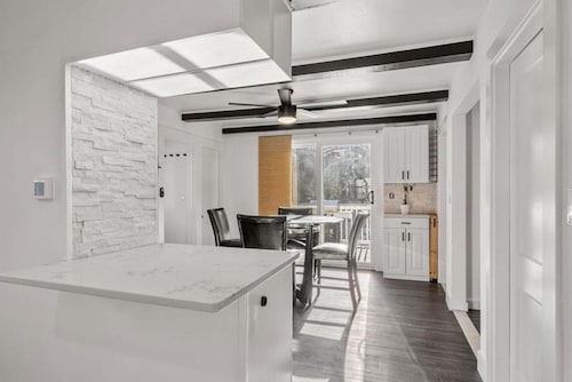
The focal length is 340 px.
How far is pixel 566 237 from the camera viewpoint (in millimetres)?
1193

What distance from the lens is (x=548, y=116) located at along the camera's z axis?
128 centimetres

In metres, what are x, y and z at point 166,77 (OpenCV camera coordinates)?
(-0.64, -0.60, 1.74)

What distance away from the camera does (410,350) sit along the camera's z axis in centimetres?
270

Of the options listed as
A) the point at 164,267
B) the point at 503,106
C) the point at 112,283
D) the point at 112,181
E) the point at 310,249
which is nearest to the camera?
the point at 112,283

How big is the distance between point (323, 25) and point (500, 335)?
2.30 meters

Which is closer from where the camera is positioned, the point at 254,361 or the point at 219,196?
the point at 254,361

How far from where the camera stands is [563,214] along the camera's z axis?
1209mm

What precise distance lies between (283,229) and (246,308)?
1.94 metres

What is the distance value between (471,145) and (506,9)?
2.19m

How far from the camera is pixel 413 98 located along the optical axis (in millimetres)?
4124

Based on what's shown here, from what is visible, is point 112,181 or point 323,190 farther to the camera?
point 323,190

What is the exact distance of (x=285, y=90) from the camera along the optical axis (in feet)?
10.7

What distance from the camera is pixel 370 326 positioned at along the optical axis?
125 inches

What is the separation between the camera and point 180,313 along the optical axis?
1.34 m

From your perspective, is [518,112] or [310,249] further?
[310,249]

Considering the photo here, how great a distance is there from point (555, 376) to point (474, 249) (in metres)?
2.90

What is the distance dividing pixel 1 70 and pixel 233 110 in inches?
117

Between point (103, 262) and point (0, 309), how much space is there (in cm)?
75

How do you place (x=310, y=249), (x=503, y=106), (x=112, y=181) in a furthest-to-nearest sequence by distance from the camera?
1. (x=310, y=249)
2. (x=503, y=106)
3. (x=112, y=181)

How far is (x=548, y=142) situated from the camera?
4.24 ft

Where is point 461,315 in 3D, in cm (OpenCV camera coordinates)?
(176, 125, 351)

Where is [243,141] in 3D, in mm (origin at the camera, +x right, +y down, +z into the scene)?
(-809, -919, 6129)
